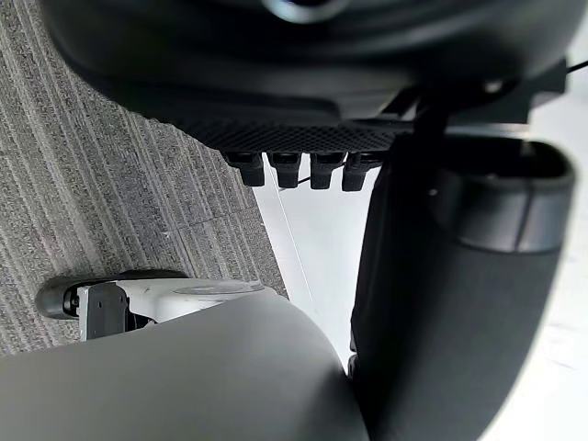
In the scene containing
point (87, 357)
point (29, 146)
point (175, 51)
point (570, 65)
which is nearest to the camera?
point (175, 51)

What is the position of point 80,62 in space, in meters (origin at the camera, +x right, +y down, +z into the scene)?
(-0.038, -0.029, 0.044)

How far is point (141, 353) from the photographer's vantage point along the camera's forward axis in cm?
6.1

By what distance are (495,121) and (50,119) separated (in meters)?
0.525

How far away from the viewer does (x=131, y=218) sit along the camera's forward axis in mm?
410

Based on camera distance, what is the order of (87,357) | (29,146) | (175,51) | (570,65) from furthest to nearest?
(29,146), (570,65), (87,357), (175,51)

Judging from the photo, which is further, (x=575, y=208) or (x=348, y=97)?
(x=575, y=208)

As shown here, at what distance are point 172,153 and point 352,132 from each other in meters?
0.464

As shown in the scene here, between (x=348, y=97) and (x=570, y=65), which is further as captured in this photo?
(x=570, y=65)

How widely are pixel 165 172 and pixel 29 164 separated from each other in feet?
0.539

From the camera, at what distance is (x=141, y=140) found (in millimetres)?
423

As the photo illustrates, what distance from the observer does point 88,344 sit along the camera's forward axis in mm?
66

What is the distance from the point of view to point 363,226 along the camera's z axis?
12.97 inches

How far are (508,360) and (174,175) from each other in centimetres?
49.0

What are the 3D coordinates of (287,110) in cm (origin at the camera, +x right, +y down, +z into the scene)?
(-0.4, -2.3, 5.1)

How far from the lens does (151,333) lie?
6.7 centimetres

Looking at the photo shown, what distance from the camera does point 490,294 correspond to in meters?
0.039

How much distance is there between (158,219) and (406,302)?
0.464 meters

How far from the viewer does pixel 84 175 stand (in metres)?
0.383

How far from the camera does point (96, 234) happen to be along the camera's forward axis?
385mm

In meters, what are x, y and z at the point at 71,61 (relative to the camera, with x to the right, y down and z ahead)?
(-0.041, -0.030, 0.046)

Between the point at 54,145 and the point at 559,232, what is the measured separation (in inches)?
20.55
